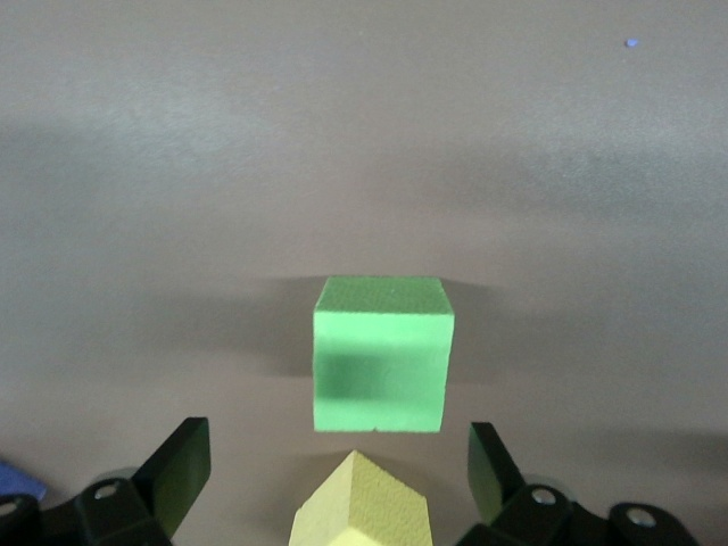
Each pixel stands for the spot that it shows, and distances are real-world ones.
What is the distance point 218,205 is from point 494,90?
6.08 inches

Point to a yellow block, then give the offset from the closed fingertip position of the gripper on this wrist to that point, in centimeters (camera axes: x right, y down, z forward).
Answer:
[362, 503], offset (0.7, 6.3, 7.9)

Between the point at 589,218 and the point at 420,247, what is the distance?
0.299ft

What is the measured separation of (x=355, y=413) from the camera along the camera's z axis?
0.201 meters

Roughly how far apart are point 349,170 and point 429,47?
71mm

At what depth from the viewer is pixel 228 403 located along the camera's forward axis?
0.271 metres

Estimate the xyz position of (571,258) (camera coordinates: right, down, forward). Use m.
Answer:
(0.111, -0.010, 0.240)

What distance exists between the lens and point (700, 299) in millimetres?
243

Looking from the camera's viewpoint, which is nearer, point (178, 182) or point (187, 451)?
point (187, 451)

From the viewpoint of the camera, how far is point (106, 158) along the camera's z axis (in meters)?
0.233

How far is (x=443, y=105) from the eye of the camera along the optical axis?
0.724 ft

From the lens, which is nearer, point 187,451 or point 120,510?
point 120,510

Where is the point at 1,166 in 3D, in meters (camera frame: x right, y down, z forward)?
(-0.197, -0.060, 0.236)

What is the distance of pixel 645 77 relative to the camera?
0.703 ft

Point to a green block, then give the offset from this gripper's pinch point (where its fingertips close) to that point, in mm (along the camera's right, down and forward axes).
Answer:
(381, 354), offset (16, -29, 29)

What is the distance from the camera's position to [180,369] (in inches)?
10.44

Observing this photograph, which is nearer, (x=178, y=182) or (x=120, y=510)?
(x=120, y=510)

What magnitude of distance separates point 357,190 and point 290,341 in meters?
0.096

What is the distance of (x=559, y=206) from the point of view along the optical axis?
232 millimetres
